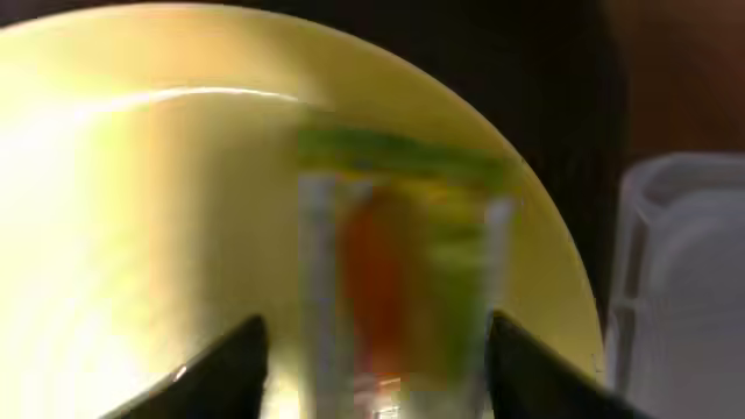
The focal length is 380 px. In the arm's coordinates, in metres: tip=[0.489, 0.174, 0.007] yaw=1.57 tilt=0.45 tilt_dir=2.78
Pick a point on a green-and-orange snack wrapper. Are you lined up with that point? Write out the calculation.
Green-and-orange snack wrapper: at (390, 268)
Spot straight below the gripper: (365, 339)
Offset right in the image: about 0.006 m
Offset up in the image: about 0.019 m
Image right, in the arm's axes = (cos(yaw), sin(yaw)) = (cos(1.57), sin(1.57)) = (0.001, 1.000)
Image up, in the arm's axes = (-sin(yaw), cos(yaw)) = (-1.000, 0.001)
Move = offset right * image right + offset up * image up = 0.006 * (0.001, 1.000) + 0.019 * (-1.000, 0.001) = (-0.019, 0.006) m
New position = tip + move = (0.489, 0.174) + (-0.019, 0.006) = (0.470, 0.180) m
Length of the move = sqrt((-0.019)^2 + 0.006^2) = 0.01992 m
Lined up (within 0.02 m)? 0.01992 < 0.02, so yes
